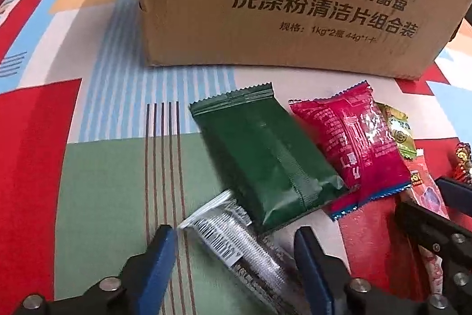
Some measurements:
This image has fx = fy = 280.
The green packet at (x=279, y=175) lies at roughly 12.5 cm from the camera.
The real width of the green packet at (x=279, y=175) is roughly 4.9 cm.
